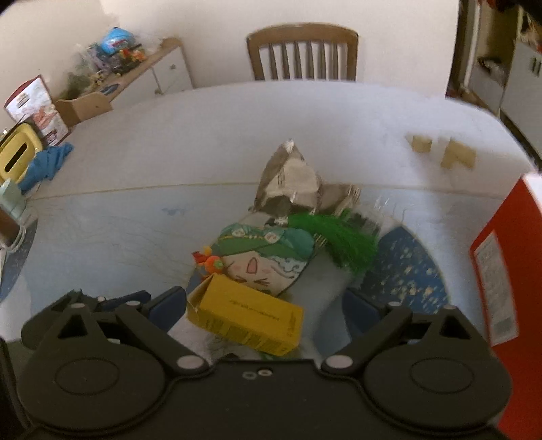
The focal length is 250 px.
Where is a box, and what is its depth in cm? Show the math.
Pixel: (264, 323)
Endpoints: (191, 293), (300, 338)
Apparent span = √((300 − 191)² + (338 − 293)²) = 118 px
True span ≈ 7.9 cm
Distance = focal length × true span / apparent span = 250 × 7.9 / 118 = 16.7 cm
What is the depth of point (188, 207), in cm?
28.6
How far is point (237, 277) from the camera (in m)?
0.192
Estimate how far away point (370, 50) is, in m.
0.835
